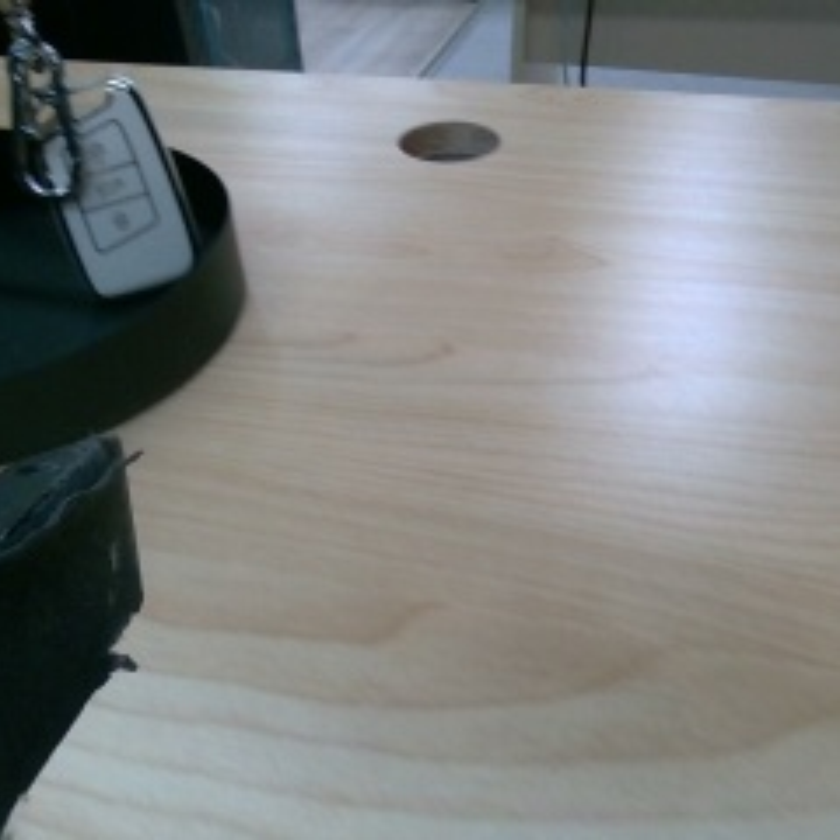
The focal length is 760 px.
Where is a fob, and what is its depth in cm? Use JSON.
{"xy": [124, 215], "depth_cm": 24.7}
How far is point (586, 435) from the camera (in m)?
0.216
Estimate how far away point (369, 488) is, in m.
0.203
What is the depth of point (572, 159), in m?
0.352
